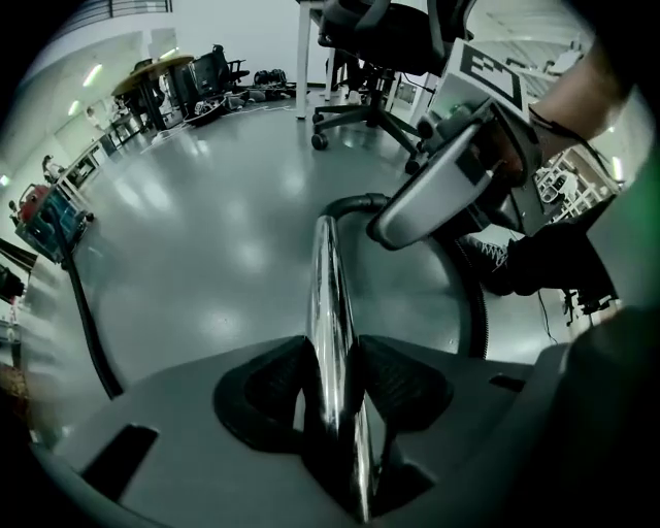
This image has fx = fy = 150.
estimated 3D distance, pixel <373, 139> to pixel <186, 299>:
1021 mm
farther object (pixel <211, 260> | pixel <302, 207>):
pixel <302, 207>
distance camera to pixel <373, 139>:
701 mm
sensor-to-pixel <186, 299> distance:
260 mm
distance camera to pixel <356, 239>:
360 mm
